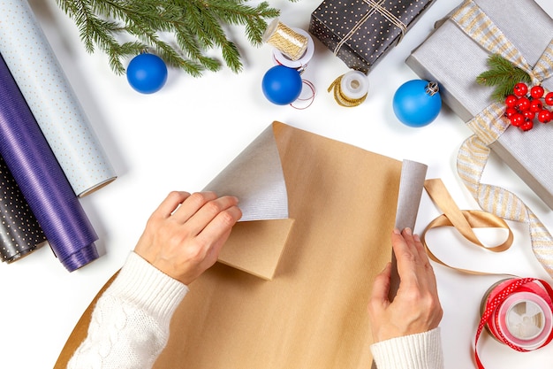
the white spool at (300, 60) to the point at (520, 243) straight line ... 427 millimeters
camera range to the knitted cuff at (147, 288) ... 965 millimeters
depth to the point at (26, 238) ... 1053 millimeters
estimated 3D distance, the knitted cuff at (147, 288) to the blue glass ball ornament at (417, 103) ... 453 millimeters
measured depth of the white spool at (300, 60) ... 1103 millimeters
